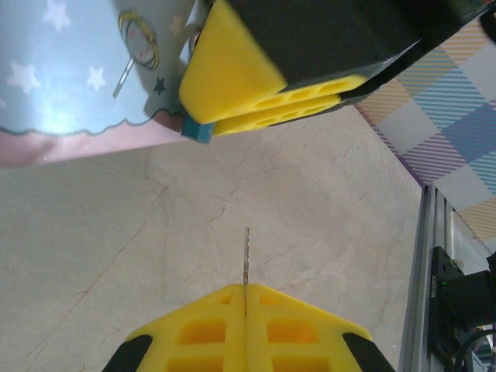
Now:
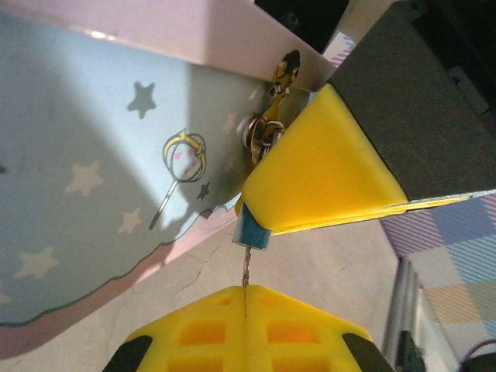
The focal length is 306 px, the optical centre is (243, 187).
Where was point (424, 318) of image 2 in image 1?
[460, 237]
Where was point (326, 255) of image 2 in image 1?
[341, 188]
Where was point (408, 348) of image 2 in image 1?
[441, 260]
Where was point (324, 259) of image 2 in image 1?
[339, 191]
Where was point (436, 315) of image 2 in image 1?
[475, 233]
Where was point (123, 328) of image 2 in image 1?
[172, 249]
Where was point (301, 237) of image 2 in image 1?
[312, 175]
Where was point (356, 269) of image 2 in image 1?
[375, 198]
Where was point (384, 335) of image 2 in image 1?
[414, 252]
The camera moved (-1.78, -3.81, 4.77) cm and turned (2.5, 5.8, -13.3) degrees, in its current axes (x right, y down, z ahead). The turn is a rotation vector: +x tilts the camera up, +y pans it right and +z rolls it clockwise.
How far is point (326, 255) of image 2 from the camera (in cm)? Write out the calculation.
In image 1: (341, 188)
Lens distortion: small
Corrected for the turn = (341, 188) rotated by (-2.5, -5.8, 13.3) degrees = (304, 220)
Shift in y = 220 - 255 = -35 px
Pixels from centre = 220 - 187 = 33 px
Depth = (focal length * move down - pixels from centre * move ahead) / shift = (306 * (-3.81) - 33 * 4.77) / (-35) = (-1165.86 - 157.41) / (-35) = -1323.27 / (-35) = 37.8 cm
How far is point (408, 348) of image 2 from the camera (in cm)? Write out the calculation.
In image 1: (441, 260)
Lens distortion: small
Corrected for the turn = (441, 260) rotated by (-2.5, -5.8, 13.3) degrees = (380, 308)
Shift in y = 308 - 348 = -40 px
Pixels from centre = 308 - 187 = 121 px
Depth = (focal length * move down - pixels from centre * move ahead) / shift = (306 * (-3.81) - 121 * 4.77) / (-40) = (-1165.86 - 577.17) / (-40) = -1743.03 / (-40) = 43.6 cm
